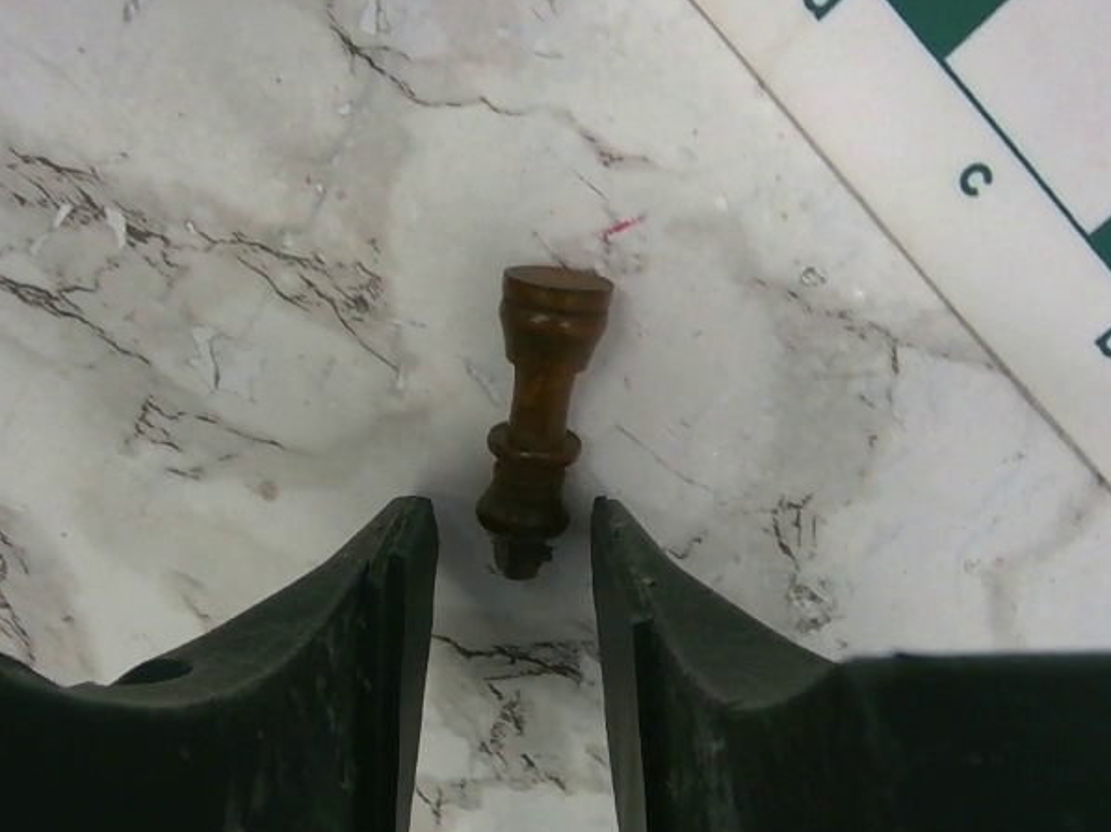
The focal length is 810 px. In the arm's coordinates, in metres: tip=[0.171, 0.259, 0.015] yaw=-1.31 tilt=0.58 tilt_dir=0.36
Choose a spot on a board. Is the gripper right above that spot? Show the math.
Board: pixel (1058, 112)
Going straight down, the gripper lands at: (510, 517)
Gap right in the picture ≈ 0.085 m
Gap up in the picture ≈ 0.069 m
Picture right, in the arm's axes = (cos(yaw), sin(yaw)) = (cos(-1.31), sin(-1.31)) = (0.258, -0.966)
Picture up, in the arm's axes = (-sin(yaw), cos(yaw)) = (0.966, 0.258)
Move = gap right × picture right + gap up × picture up = 0.085 × (0.258, -0.966) + 0.069 × (0.966, 0.258) = (0.089, -0.064) m
Target = tip + move = (0.171, 0.259) + (0.089, -0.064) = (0.260, 0.195) m
Length of the move = √(0.089² + (-0.064)²) = 0.110 m
Lined up (within 0.02 m)? 0.110 ≥ 0.02, so no
